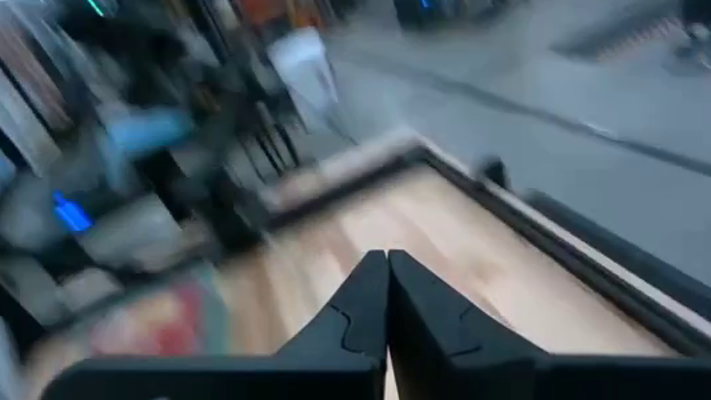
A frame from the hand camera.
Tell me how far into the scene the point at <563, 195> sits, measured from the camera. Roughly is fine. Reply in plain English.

I'd say 2.1 m.

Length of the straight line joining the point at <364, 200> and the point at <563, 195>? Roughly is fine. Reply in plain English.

Around 1.7 m, point to point.

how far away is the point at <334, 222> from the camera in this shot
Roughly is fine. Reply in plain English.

It's 0.7 m away.

